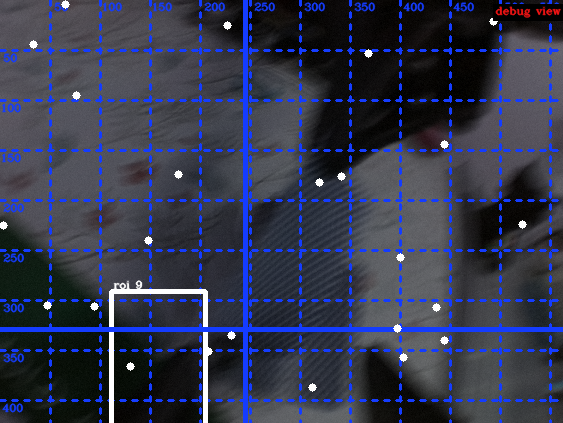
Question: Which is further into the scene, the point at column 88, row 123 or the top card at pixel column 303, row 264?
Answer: point at column 88, row 123

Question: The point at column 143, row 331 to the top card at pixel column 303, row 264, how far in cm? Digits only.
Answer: 7.7

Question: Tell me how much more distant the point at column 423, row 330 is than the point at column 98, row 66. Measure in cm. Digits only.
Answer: 5.3

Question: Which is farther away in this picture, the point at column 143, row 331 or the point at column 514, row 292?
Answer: point at column 514, row 292

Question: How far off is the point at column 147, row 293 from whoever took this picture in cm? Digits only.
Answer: 12.7

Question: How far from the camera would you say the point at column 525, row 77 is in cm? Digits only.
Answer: 43.5

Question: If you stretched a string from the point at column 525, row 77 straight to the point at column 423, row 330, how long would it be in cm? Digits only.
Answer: 57.9

